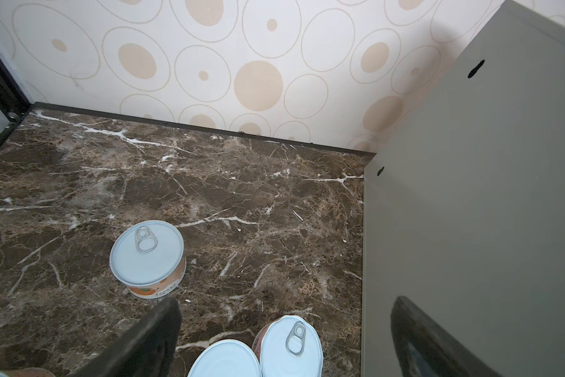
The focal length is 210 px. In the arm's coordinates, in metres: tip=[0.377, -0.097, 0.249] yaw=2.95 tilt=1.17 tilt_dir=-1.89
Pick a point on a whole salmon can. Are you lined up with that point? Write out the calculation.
Whole salmon can: at (148, 263)
Spot straight below the gripper: (231, 348)
Error right in the picture ≈ -0.107 m
Error up in the picture ≈ 0.075 m
Picture right, in the arm's axes = (cos(yaw), sin(yaw)) = (cos(2.95), sin(2.95)) = (-0.982, 0.190)
Picture up, in the arm's axes = (-sin(yaw), cos(yaw)) = (-0.190, -0.982)
Move = error right × picture right + error up × picture up = -0.107 × (-0.982, 0.190) + 0.075 × (-0.190, -0.982) = (0.091, -0.094) m
New position = tip + move = (0.377, -0.097) + (0.091, -0.094) = (0.468, -0.191) m
Length of the move = √(0.091² + (-0.094)²) = 0.131 m
Lined up (within 0.02 m)? 0.131 ≥ 0.02, so no
